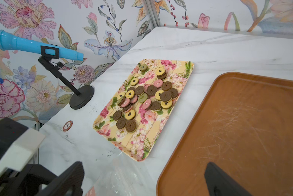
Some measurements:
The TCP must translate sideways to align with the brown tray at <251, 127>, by 19.2cm right.
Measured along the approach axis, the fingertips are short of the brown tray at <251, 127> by 12.1cm.
